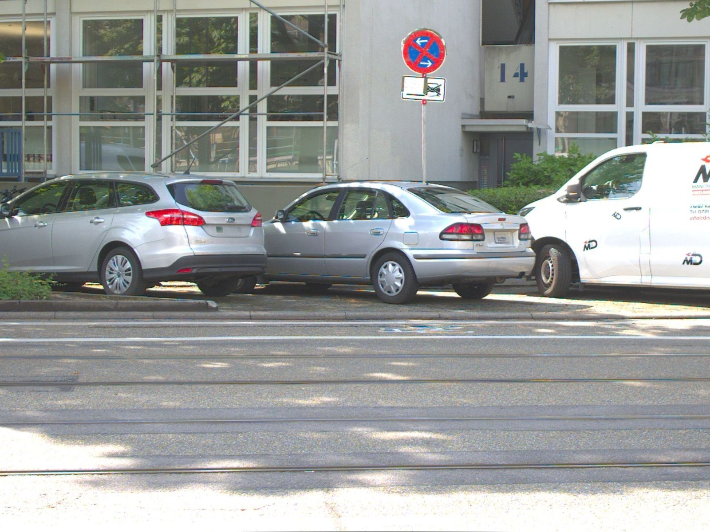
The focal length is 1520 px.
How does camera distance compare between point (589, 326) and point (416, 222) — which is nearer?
point (589, 326)

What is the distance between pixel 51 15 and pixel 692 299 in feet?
45.5

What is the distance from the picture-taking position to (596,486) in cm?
739

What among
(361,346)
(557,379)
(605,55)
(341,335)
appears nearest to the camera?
(557,379)

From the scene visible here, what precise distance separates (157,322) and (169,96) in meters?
11.0

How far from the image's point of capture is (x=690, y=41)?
3064cm

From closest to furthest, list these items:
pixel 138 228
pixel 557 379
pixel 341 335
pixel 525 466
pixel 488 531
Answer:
pixel 488 531
pixel 525 466
pixel 557 379
pixel 341 335
pixel 138 228

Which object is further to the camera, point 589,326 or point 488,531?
point 589,326

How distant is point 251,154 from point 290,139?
2.43ft

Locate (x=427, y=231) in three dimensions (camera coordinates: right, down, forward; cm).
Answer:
(84, -40, 1747)

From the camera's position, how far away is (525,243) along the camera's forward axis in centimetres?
1764

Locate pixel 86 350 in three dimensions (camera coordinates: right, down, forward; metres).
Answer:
(-2.21, 0.70, 12.54)

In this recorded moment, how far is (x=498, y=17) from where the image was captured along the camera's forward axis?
36193 mm

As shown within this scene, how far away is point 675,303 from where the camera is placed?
59.7 ft

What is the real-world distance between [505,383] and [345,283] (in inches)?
302

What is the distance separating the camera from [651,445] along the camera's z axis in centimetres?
850

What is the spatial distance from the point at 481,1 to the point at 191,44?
6.12m

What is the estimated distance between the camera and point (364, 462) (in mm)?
7944

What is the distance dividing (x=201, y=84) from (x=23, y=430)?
23601mm

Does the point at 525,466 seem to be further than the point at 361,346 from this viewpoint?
No

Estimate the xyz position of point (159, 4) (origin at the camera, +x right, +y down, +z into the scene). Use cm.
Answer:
(-345, -458, 2682)

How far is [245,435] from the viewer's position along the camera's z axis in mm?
8641

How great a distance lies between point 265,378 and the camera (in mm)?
10949
